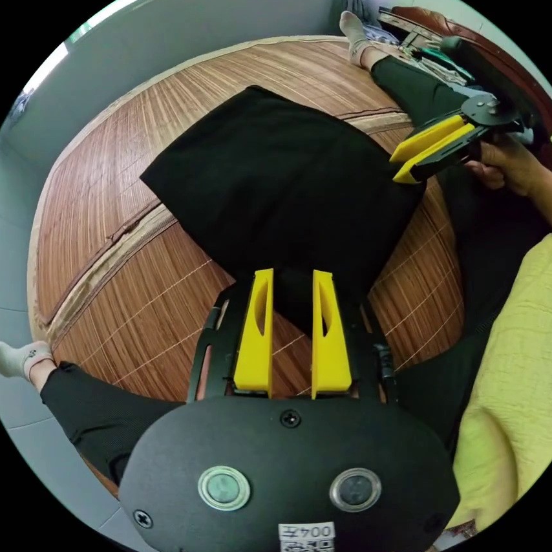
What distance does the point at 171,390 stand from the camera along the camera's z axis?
0.219m

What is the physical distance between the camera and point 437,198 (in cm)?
24.6

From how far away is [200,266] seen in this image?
0.237 meters

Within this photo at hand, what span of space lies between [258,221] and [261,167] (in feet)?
0.245

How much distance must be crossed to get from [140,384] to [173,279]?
0.192m

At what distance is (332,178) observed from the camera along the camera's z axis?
21.6 cm

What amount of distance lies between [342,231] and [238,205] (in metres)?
0.134

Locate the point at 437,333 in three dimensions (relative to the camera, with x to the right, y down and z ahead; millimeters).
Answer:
(269, 97, 220)

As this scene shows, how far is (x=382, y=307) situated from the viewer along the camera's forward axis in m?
0.225

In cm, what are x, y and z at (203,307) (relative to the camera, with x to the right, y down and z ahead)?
(-9.6, 4.2, 23.2)

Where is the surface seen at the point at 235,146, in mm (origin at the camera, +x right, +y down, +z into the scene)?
(-61, -186, 222)

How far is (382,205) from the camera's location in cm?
21.0

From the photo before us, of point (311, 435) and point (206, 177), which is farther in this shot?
point (206, 177)

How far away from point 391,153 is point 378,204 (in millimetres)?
163

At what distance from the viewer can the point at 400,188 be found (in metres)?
0.209

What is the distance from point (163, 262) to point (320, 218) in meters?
0.225

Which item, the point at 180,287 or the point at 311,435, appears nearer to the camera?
the point at 311,435

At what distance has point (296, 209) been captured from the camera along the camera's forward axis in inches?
8.56

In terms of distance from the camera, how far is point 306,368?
0.224 m

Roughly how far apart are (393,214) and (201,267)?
0.273 metres
